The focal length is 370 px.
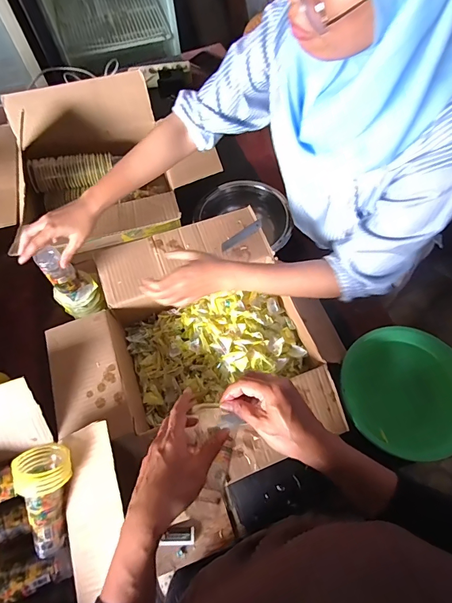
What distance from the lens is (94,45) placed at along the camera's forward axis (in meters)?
1.32

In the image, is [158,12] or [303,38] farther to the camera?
[158,12]

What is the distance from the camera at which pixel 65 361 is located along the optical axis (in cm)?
65.1

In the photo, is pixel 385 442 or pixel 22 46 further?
pixel 22 46

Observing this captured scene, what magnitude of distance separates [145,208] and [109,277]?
17.0 cm

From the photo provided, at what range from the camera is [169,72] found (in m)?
1.15

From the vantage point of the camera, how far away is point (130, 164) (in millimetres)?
598

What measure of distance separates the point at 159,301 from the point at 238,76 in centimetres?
36.5

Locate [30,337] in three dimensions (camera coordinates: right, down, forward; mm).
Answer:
(-457, 84, 865)

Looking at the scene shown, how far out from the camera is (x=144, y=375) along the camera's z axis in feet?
2.36

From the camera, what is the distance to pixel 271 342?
0.68 metres

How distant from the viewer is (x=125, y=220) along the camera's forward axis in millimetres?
744

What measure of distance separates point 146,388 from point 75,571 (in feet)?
0.95

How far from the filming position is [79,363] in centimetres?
64.7

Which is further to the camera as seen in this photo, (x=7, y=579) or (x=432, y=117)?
(x=7, y=579)

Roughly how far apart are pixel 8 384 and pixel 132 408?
191mm

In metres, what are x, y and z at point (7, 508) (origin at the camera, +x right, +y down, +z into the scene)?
(-0.331, 0.312, 0.558)

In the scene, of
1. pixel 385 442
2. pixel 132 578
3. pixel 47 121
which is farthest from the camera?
pixel 47 121

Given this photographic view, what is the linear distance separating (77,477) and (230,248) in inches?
18.62

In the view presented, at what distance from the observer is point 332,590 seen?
0.26m

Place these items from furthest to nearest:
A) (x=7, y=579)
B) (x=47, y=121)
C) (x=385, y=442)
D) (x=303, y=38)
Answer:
(x=47, y=121)
(x=385, y=442)
(x=7, y=579)
(x=303, y=38)

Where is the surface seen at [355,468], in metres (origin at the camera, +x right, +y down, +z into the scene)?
(0.138, 0.177, 0.394)

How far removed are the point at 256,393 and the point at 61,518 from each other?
369 mm
